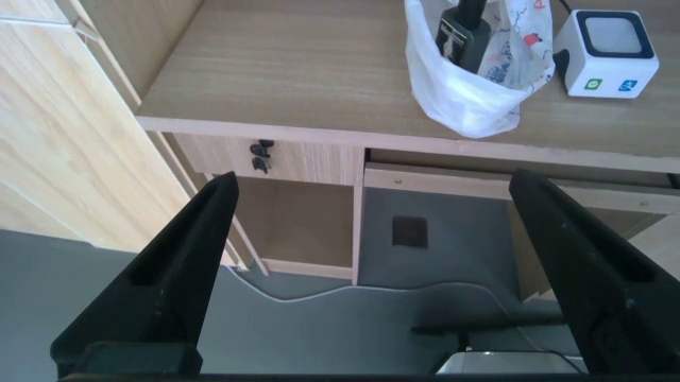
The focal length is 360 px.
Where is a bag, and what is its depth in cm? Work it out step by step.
Pixel: (471, 101)
Edge pixels: (408, 68), (554, 68)
Apparent span = 554 - 408 = 146 px
Physical span ~ 17.6 cm
Distance = focal length * physical span / apparent span = 360 * 17.6 / 146 = 43.4 cm
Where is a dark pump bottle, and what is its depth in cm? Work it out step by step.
Pixel: (463, 33)
Edge pixels: (439, 27), (489, 38)
Apparent span = sqrt((489 - 439)**2 + (38 - 27)**2) = 51 px
Physical span ~ 6.3 cm
Distance = focal length * physical span / apparent span = 360 * 6.3 / 51 = 44.5 cm
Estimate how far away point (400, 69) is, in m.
0.537
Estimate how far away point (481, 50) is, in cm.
44.3
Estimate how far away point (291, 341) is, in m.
1.005
